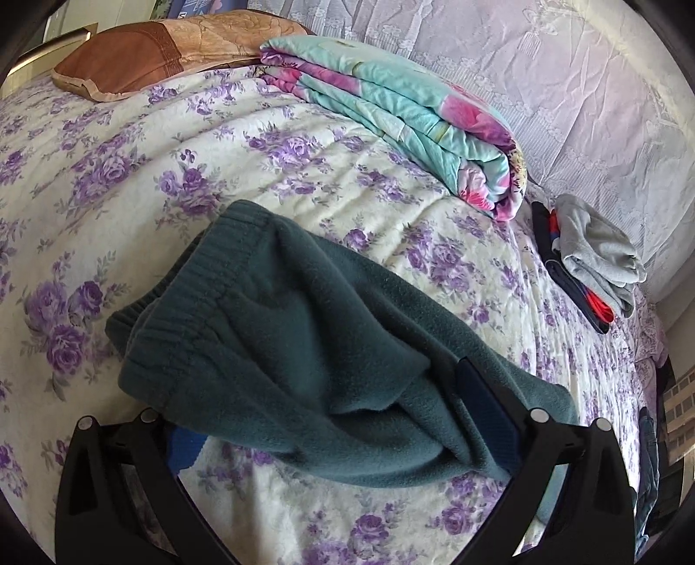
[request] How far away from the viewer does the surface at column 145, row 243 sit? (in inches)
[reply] 4.1
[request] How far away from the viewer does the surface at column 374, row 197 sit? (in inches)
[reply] 8.3
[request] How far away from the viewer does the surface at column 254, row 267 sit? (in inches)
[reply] 3.7
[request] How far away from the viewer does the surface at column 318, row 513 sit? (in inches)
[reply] 3.0
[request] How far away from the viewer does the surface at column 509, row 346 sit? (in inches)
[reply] 6.6
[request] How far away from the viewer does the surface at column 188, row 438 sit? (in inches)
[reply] 2.5
